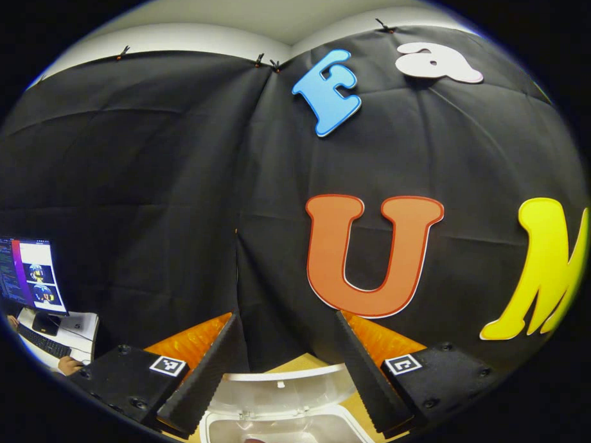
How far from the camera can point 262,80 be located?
65.2 centimetres

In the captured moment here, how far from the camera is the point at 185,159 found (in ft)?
1.840

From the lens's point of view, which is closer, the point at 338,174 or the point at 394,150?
the point at 394,150

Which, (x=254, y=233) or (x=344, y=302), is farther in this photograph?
(x=254, y=233)

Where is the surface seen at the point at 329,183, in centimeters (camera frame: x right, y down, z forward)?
(7.9, -10.1, 47.2)

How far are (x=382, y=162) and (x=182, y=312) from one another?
2.576 feet

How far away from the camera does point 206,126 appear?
580 millimetres

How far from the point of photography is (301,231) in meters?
0.510

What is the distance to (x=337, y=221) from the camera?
43.9 centimetres

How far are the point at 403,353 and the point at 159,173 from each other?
698mm

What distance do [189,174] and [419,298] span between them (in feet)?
2.306

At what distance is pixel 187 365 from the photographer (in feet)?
0.193

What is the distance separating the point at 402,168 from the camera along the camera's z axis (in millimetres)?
355

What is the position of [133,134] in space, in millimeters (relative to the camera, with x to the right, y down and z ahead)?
(-511, -324, 447)

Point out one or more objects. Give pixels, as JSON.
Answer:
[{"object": "keyboard", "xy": [42, 342]}, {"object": "lit monitor", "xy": [26, 275]}]

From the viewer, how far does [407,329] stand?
308mm

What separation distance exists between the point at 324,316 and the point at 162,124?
80.0cm

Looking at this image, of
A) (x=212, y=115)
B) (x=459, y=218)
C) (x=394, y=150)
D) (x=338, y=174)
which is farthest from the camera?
(x=212, y=115)
